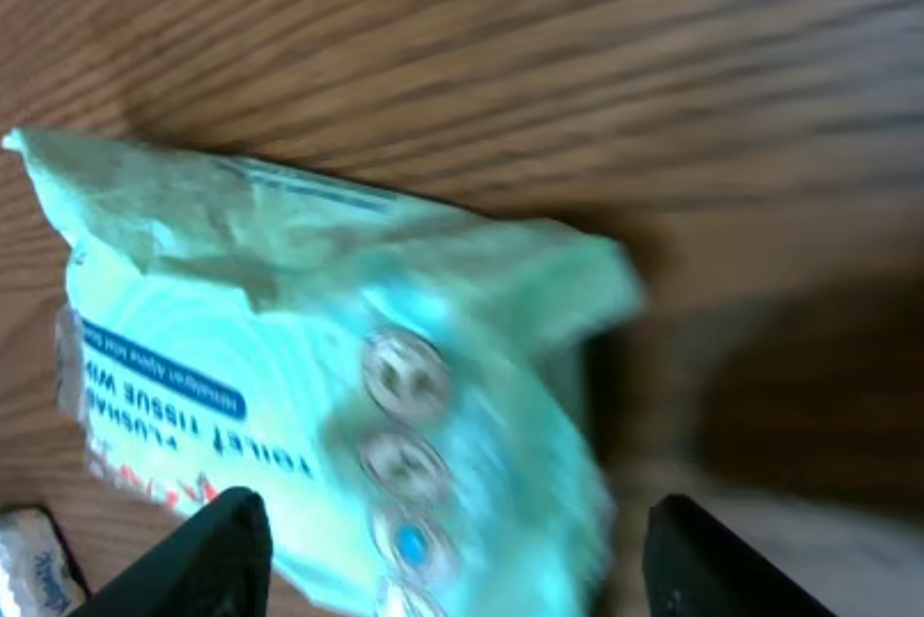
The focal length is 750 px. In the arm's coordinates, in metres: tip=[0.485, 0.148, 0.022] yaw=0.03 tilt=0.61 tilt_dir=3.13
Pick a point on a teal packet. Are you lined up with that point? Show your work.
Teal packet: pixel (324, 329)
Where the gripper would land if lowered vertically: (488, 502)
Error right in the picture ≈ -0.028 m
Error up in the picture ≈ 0.018 m
Picture right, in the arm's axes = (cos(yaw), sin(yaw)) = (cos(0.03), sin(0.03)) = (1.000, 0.030)
Picture up, in the arm's axes = (-sin(yaw), cos(yaw)) = (-0.030, 1.000)
Move = error right * picture right + error up * picture up = -0.028 * (1.000, 0.030) + 0.018 * (-0.030, 1.000) = (-0.029, 0.017) m
Goal = tip + move = (0.485, 0.148) + (-0.029, 0.017) = (0.456, 0.165) m
Length of the move = sqrt((-0.029)^2 + 0.017^2) = 0.034 m
Lined up (within 0.02 m)? 0.034 >= 0.02, so no
